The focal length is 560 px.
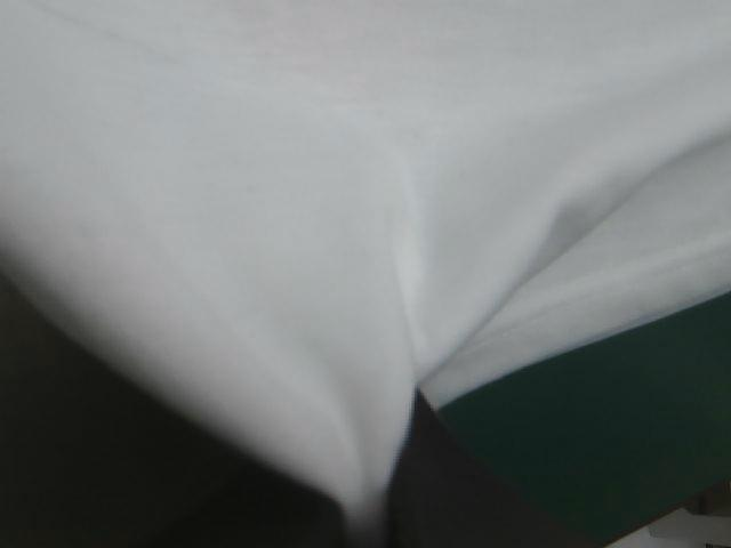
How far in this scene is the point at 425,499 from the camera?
0.07 metres

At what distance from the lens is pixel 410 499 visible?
0.07m

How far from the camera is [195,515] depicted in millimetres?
64

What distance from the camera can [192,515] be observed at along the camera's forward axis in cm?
6.4

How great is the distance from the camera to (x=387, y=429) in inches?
3.41

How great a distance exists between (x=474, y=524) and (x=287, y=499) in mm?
22

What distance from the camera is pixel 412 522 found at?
6.2 cm

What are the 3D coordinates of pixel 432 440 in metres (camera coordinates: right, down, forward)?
(0.010, 0.028, 0.083)

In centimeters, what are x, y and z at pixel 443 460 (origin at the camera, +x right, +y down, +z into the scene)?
(1.1, 2.9, 7.7)

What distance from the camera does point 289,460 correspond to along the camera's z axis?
0.253 ft

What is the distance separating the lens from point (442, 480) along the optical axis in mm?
72

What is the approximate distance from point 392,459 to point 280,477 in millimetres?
16

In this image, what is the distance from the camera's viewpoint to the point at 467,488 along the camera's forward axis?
70 millimetres

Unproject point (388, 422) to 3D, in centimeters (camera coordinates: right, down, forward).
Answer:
(0.4, 2.8, 8.8)
